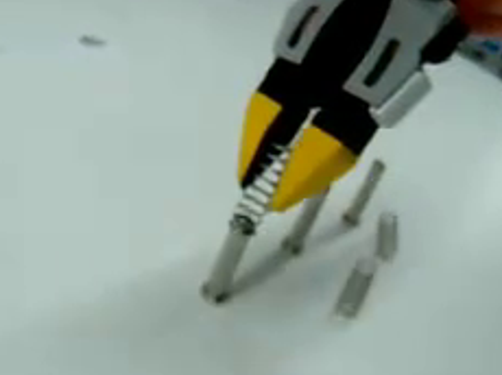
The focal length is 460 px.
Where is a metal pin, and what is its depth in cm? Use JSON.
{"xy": [376, 171], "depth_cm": 34.1}
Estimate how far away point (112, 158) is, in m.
0.36
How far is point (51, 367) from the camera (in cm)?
20.4
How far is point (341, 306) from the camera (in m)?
0.28
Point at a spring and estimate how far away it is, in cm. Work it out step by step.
Location: (258, 192)
Edges: (242, 230), (278, 149)
Apparent span = sqrt((278 - 242)**2 + (230 - 149)**2) = 89 px
Physical span ~ 4.5 cm
Depth = focal length * physical span / apparent span = 460 * 4.5 / 89 = 23.3 cm
